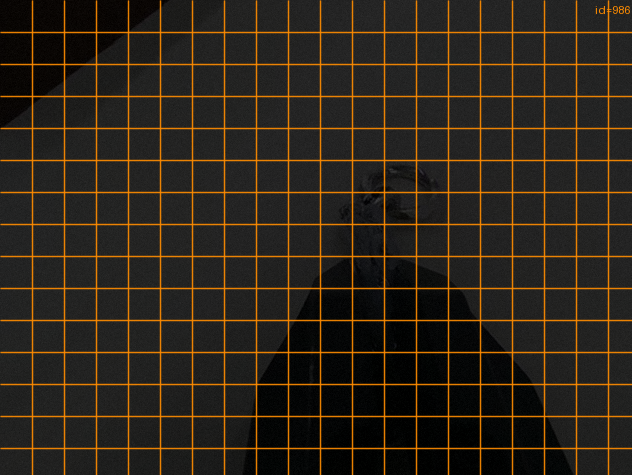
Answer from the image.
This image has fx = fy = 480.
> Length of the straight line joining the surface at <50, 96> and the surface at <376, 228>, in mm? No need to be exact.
119 mm.
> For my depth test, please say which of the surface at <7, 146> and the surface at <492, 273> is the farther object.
The surface at <7, 146>.
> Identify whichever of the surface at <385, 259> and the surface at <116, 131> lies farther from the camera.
The surface at <116, 131>.
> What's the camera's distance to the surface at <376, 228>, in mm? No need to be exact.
107 mm.
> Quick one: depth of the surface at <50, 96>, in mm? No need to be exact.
155 mm.
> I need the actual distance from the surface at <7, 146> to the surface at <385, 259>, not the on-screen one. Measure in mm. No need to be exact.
119 mm.
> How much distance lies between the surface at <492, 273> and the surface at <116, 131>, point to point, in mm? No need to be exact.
114 mm.
